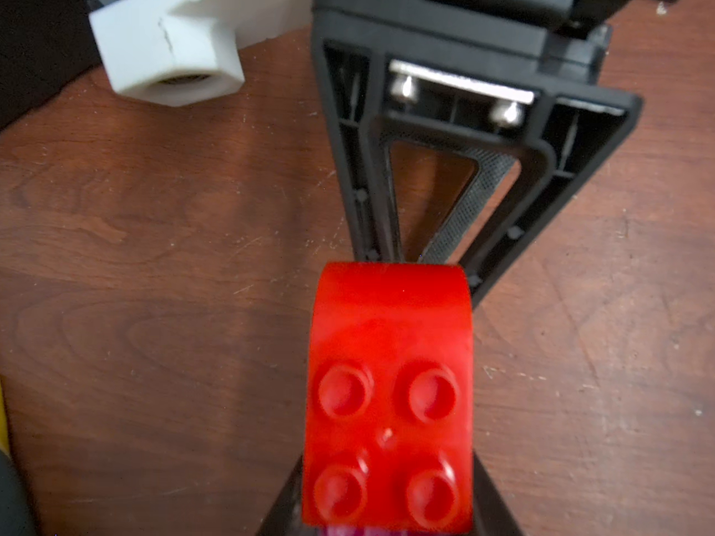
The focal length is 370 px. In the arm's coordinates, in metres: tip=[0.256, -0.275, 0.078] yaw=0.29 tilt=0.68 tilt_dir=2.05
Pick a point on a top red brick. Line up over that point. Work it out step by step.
Top red brick: pixel (387, 362)
Where the gripper would land: (390, 454)
Error right in the image ≈ 0.004 m
Error up in the image ≈ 0.024 m
Image right, in the arm's axes = (cos(yaw), sin(yaw)) = (cos(0.29), sin(0.29)) = (0.958, 0.286)
Image up, in the arm's axes = (-sin(yaw), cos(yaw)) = (-0.286, 0.958)
Move = error right × image right + error up × image up = 0.004 × (0.958, 0.286) + 0.024 × (-0.286, 0.958) = (-0.003, 0.024) m
Target = tip + move = (0.256, -0.275) + (-0.003, 0.024) = (0.253, -0.251) m
Length of the move = √((-0.003)² + 0.024²) = 0.024 m
Lined up to begin with (within 0.02 m)? 0.024 ≥ 0.02, so no
